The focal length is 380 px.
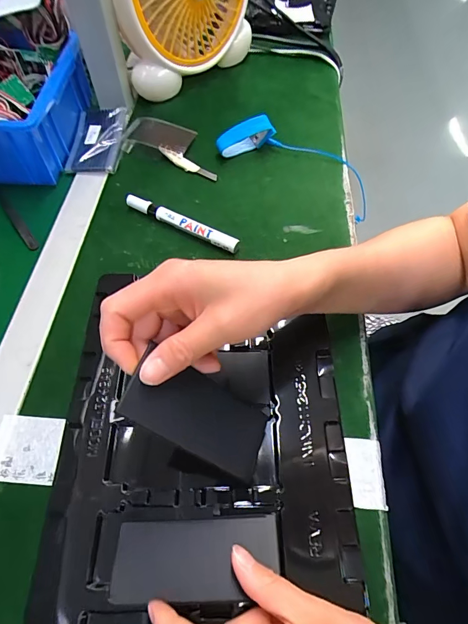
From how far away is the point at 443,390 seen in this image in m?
0.264

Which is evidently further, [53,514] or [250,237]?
[250,237]

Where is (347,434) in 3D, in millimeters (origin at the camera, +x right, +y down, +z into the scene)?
(92, 100, 305)

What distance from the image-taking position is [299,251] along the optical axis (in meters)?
0.411

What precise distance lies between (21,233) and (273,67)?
1.510 ft

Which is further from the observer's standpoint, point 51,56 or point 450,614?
point 51,56

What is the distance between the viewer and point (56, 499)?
0.920ft

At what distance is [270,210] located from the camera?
437 millimetres

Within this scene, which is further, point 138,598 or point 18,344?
point 18,344

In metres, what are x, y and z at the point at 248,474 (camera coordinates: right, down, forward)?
(0.010, 0.112, 0.259)

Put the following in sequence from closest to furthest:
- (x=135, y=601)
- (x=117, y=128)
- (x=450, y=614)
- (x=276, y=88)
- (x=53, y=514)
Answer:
1. (x=135, y=601)
2. (x=53, y=514)
3. (x=450, y=614)
4. (x=117, y=128)
5. (x=276, y=88)

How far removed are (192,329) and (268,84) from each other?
0.499 m

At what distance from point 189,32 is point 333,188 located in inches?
13.79

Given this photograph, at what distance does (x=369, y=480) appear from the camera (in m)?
0.288

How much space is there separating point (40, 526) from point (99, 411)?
3.49 inches

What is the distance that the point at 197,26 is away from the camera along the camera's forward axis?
1.841 ft

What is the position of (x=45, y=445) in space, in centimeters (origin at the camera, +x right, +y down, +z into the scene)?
(-15.3, 10.8, 30.3)

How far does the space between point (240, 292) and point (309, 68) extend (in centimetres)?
53.1

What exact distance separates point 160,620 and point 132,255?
0.308 m

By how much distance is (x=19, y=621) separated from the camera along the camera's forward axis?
248 millimetres

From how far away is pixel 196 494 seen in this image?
0.911ft

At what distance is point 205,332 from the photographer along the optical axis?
22.4 centimetres

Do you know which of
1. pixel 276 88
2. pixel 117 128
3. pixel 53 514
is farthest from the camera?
pixel 276 88
